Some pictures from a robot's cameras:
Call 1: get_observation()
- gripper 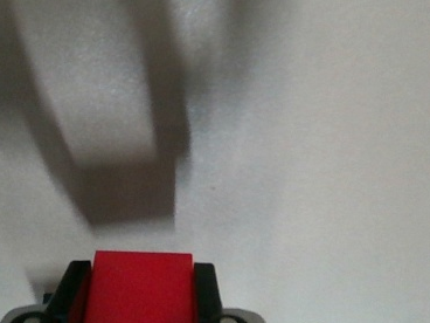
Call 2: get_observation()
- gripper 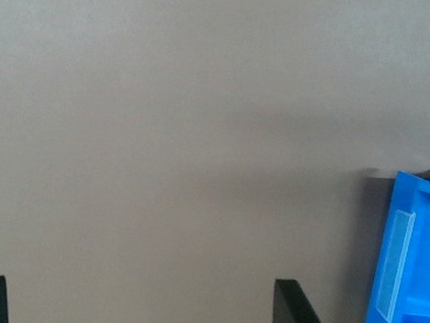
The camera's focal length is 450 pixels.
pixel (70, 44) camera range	58.1 cm
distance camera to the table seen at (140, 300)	67.0 cm
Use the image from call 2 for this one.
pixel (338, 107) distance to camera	63.3 cm
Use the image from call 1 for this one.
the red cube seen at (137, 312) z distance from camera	13.6 cm
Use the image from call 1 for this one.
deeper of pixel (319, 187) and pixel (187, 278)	pixel (319, 187)
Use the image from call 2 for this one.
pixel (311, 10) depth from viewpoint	60.1 cm
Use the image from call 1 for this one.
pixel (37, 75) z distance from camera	12.8 cm
